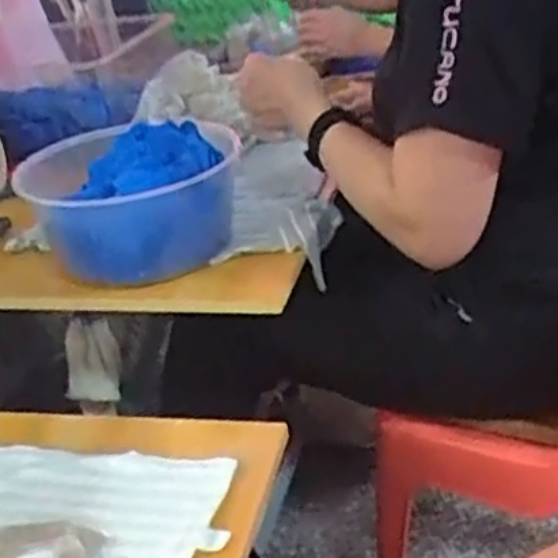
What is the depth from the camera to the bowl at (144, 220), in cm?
87.3
